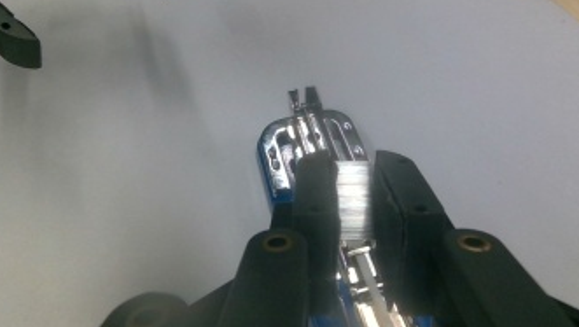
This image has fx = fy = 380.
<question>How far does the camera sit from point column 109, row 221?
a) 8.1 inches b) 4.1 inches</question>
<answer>a) 8.1 inches</answer>
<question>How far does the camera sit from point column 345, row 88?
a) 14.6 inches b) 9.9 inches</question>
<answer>b) 9.9 inches</answer>
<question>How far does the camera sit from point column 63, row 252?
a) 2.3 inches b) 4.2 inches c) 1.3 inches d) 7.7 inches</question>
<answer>d) 7.7 inches</answer>
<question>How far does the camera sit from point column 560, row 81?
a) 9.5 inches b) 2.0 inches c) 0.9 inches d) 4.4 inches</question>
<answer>a) 9.5 inches</answer>
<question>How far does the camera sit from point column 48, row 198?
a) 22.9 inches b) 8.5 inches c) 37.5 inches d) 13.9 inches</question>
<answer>b) 8.5 inches</answer>
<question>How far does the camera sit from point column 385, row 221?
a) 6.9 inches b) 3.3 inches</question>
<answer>b) 3.3 inches</answer>
